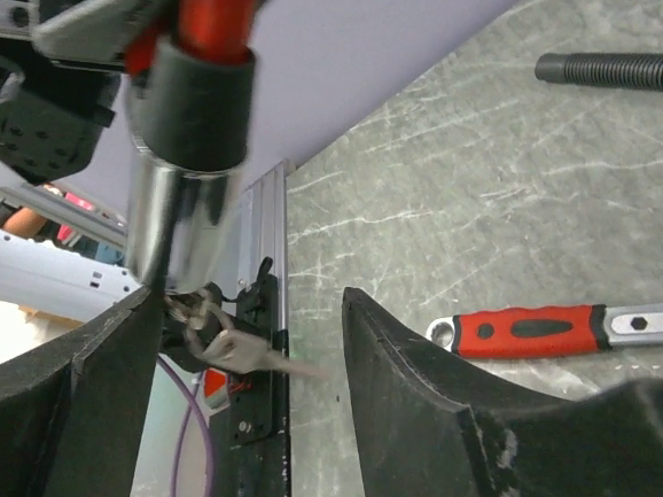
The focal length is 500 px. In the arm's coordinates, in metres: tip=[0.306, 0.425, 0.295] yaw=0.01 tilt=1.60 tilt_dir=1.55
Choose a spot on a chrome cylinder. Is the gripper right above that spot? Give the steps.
Chrome cylinder: pixel (177, 224)
Where the gripper would land: (604, 488)
Gap right in the image ≈ 0.019 m (measured in the arm's xy plane; from this camera angle, the point appears left of the landing spot)
Gap up in the image ≈ -0.010 m (measured in the arm's xy plane; from this camera angle, the point appears above the landing spot)
Image right, in the arm's axes = (cos(yaw), sin(yaw)) = (cos(0.01), sin(0.01)) = (1.000, 0.010)
Image up, in the arm's axes = (-sin(yaw), cos(yaw)) = (-0.010, 1.000)
Move = gap right * image right + gap up * image up = 0.019 * (1.000, 0.010) + (-0.010) * (-0.010, 1.000) = (0.019, -0.010) m
Target = tip + move = (0.306, 0.425) + (0.019, -0.010) = (0.325, 0.415) m
Length of the move = sqrt(0.019^2 + (-0.010)^2) = 0.021 m
Lined up (within 0.02 m)? 0.021 >= 0.02, so no
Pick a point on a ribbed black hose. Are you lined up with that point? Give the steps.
Ribbed black hose: pixel (647, 71)
Where the gripper would land: (604, 488)
Gap right in the image ≈ 0.148 m
Gap up in the image ≈ 0.248 m
Image right, in the arm's axes = (cos(yaw), sin(yaw)) = (cos(0.01), sin(0.01)) = (1.000, 0.010)
Image up, in the arm's axes = (-sin(yaw), cos(yaw)) = (-0.010, 1.000)
Move = gap right * image right + gap up * image up = 0.148 * (1.000, 0.010) + 0.248 * (-0.010, 1.000) = (0.146, 0.249) m
Target = tip + move = (0.306, 0.425) + (0.146, 0.249) = (0.452, 0.674) m
Length of the move = sqrt(0.146^2 + 0.249^2) = 0.289 m
Lined up (within 0.02 m)? 0.289 >= 0.02, so no
